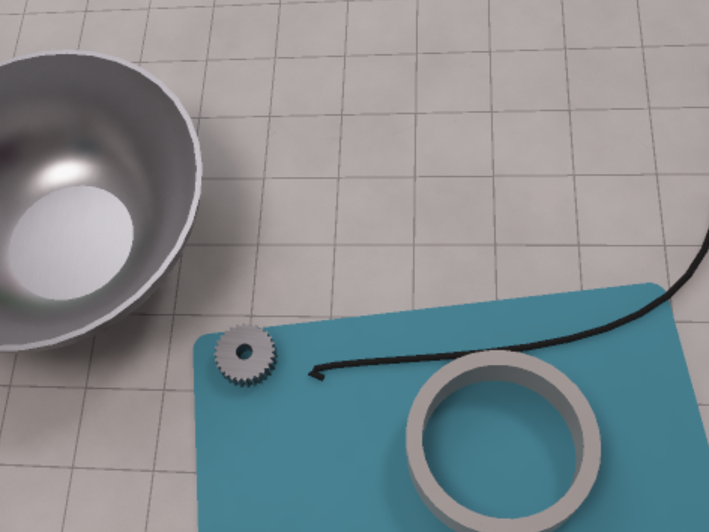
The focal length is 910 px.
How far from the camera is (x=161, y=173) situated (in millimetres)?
530

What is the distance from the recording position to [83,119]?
1.786ft

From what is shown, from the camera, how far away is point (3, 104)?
20.95 inches

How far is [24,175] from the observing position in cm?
54.8

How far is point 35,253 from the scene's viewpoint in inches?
20.89

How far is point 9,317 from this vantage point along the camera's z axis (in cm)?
50.2

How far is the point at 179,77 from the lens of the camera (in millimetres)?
586

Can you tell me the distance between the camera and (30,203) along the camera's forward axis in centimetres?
54.6
